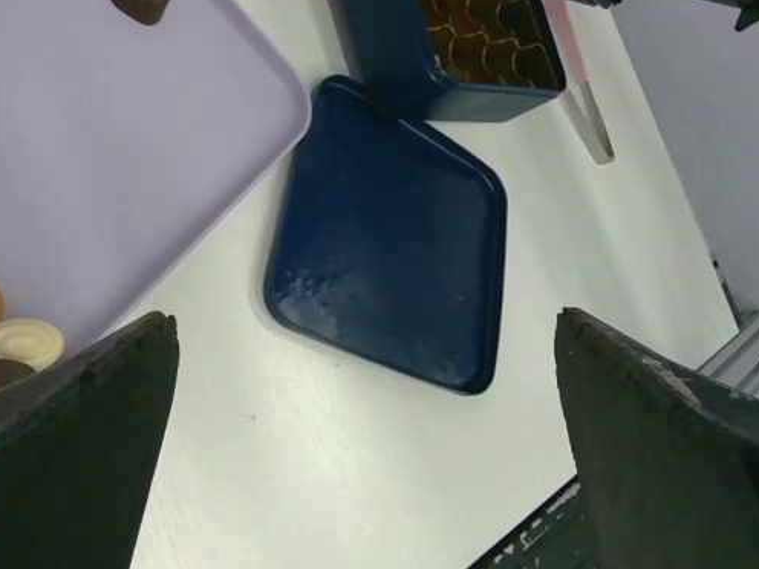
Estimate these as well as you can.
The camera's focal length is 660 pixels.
> Is the blue box near [426, 84] sitting left or right of the lilac tray near [87, 129] in the photo?
right
> Is the end effector offset to the right relative to the dark blue lid near [386, 274]?
no
> in the photo, does the dark blue lid near [386, 274] have to go down or up to get to the blue box near [426, 84]?
up
> I need the image direction: is the lilac tray near [87, 129] up or down from the dark blue lid near [386, 274] in this shot?
up
